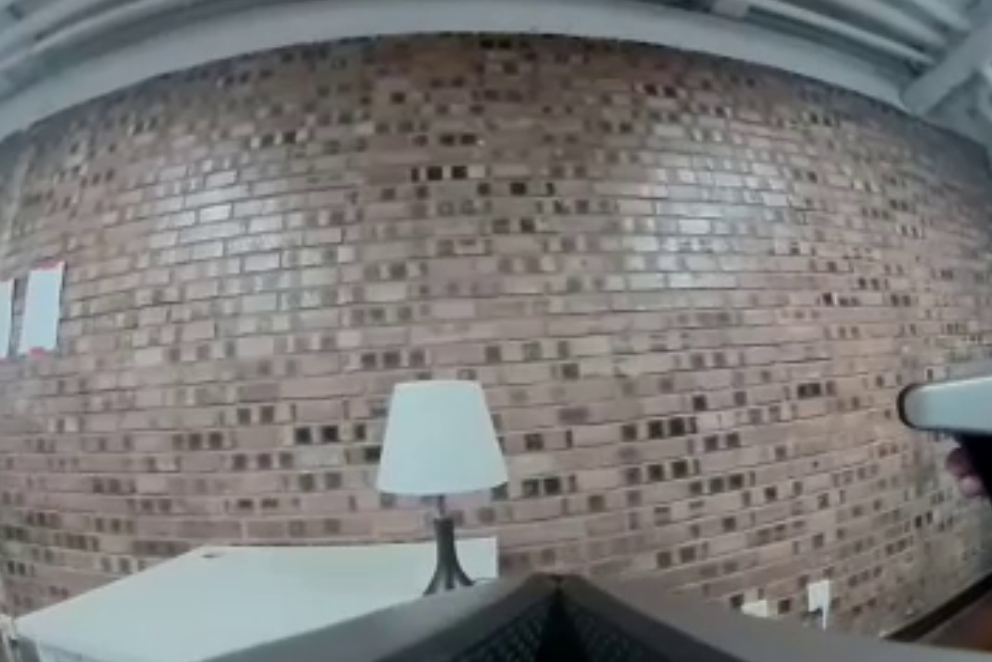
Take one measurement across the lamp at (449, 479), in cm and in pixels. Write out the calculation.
True size ≈ 16.7 cm
Edge pixels: (396, 495), (502, 465)
Apparent size = √((502 − 396)² + (495 − 465)²) = 110 px
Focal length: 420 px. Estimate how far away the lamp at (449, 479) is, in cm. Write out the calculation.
Depth = focal length × true size / apparent size = 420 × 16.7 / 110 = 63.8 cm
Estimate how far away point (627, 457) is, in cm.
112.3
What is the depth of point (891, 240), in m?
1.408
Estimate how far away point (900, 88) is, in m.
1.585
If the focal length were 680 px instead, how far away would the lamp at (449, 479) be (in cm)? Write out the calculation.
Depth = focal length × true size / apparent size = 680 × 16.7 / 110 = 103.2 cm
